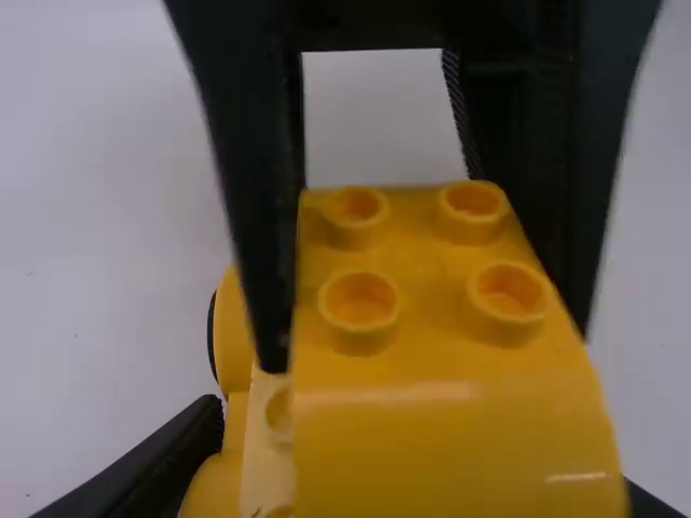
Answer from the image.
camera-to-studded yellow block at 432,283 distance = 2.1 inches
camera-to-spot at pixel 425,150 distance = 6.9 inches
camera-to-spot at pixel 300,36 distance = 3.9 inches
